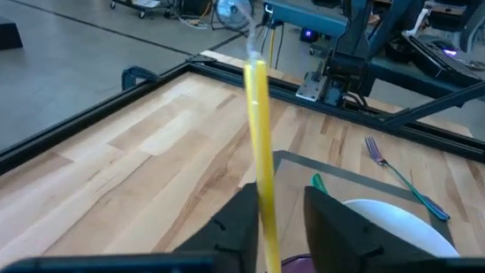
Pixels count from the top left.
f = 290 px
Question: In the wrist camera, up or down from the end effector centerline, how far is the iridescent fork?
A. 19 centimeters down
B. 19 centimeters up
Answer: A

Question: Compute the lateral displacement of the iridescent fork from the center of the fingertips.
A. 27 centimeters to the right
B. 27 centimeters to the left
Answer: A

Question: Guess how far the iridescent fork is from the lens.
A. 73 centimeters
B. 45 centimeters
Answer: B

